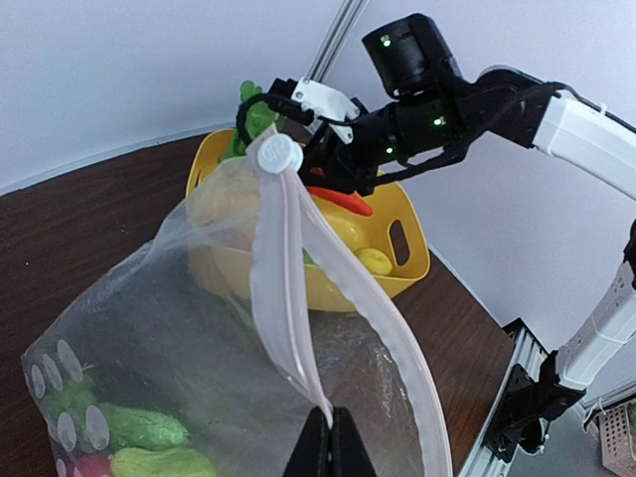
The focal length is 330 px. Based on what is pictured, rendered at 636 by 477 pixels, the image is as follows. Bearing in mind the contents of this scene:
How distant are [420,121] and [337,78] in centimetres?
48.4

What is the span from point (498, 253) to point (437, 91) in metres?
0.456

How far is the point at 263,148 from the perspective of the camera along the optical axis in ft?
0.367

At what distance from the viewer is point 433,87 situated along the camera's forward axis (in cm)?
25.8

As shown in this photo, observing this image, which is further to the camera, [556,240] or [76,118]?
[556,240]

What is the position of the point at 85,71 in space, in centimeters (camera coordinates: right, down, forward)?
(-33.2, -24.5, 33.3)

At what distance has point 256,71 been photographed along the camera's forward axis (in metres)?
0.582

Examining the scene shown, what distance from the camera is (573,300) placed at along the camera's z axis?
21.24 inches

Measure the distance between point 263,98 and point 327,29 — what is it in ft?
1.515

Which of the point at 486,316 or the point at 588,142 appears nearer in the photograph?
the point at 588,142

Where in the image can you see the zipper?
(280, 288)

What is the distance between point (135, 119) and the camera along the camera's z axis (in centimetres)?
46.2

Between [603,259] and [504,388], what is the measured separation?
0.305 m

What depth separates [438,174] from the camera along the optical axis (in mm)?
628

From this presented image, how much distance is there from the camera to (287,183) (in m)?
0.109

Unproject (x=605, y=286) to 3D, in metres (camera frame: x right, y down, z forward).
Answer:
(0.539, 0.073, 0.487)

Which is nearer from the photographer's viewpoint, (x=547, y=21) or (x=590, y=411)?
(x=547, y=21)

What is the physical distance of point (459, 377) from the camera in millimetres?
482
